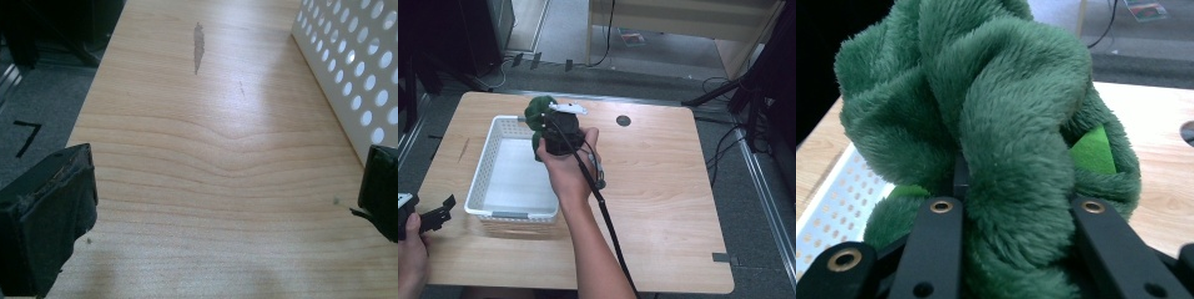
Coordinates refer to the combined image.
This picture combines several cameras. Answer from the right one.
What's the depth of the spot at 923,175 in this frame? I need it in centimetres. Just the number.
10.4
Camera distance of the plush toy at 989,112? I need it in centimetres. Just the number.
7.9
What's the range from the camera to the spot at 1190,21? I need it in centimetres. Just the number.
148.2
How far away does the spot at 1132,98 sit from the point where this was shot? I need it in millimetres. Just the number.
400
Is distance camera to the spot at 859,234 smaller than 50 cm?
yes
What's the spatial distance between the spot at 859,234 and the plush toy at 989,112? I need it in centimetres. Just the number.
29.2
